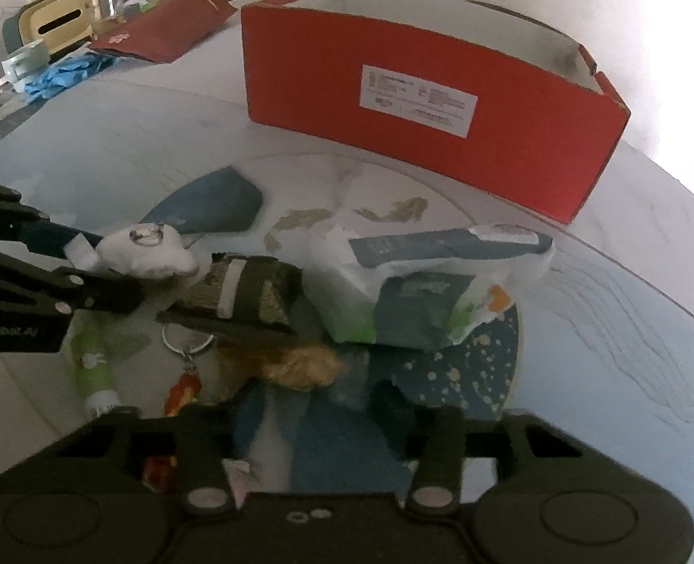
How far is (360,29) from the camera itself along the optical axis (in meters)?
0.211

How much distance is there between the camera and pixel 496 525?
46 mm

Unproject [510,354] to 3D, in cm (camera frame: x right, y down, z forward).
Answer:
(8.9, 3.8, 19.0)

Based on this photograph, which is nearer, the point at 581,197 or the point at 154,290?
the point at 154,290

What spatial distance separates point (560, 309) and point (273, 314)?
0.176 metres

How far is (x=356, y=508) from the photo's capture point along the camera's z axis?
0.054 m

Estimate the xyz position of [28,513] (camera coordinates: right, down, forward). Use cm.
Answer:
(-5.1, 3.7, 3.6)

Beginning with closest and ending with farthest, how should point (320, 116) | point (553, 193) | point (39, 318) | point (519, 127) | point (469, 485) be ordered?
1. point (39, 318)
2. point (469, 485)
3. point (519, 127)
4. point (553, 193)
5. point (320, 116)

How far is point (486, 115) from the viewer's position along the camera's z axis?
22.7 cm

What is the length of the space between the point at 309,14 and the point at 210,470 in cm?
26.5

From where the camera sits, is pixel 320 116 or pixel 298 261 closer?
pixel 298 261

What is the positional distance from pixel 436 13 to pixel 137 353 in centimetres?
43.4

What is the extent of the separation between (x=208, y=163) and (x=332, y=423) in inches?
8.42

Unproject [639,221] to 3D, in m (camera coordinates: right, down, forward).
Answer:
(0.284, -0.061, 0.285)

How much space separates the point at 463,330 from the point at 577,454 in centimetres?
11.6

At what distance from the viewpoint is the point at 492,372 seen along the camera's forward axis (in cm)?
18.3

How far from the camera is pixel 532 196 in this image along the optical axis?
25.8cm

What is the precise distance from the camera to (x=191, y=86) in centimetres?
36.3

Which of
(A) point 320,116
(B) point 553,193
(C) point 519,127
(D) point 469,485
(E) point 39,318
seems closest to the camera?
(E) point 39,318

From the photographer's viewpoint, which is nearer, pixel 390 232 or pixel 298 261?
pixel 298 261

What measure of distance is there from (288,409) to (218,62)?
1.454ft

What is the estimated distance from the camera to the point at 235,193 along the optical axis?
0.820 ft

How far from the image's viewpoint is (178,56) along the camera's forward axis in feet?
1.414
